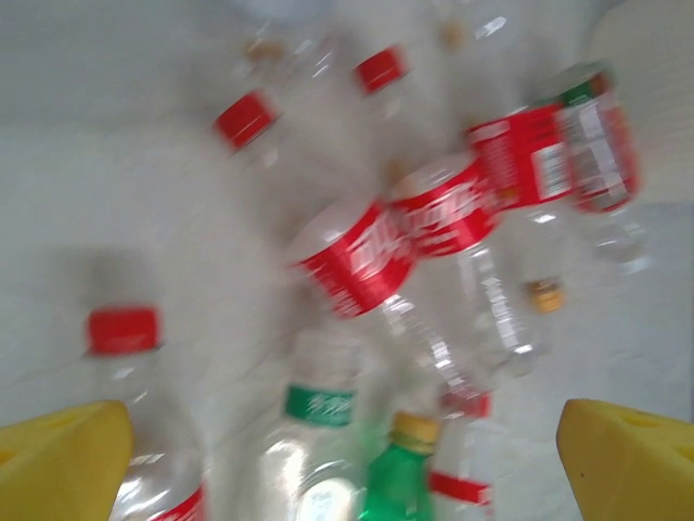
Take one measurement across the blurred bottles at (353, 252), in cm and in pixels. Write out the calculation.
Real span ≈ 5.8 cm
Opposite edges: (313, 287), (393, 219)
Apparent span = sqrt((393 - 313)^2 + (287 - 219)^2) = 105 px
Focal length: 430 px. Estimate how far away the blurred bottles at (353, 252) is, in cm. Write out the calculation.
Distance from the camera = focal length * real span / apparent span = 430 * 5.8 / 105 = 23.8 cm
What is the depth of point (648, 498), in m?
0.07
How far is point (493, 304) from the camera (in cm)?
34.5
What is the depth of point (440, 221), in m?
0.27
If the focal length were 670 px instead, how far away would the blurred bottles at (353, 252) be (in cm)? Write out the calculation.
Distance from the camera = focal length * real span / apparent span = 670 * 5.8 / 105 = 37.0 cm
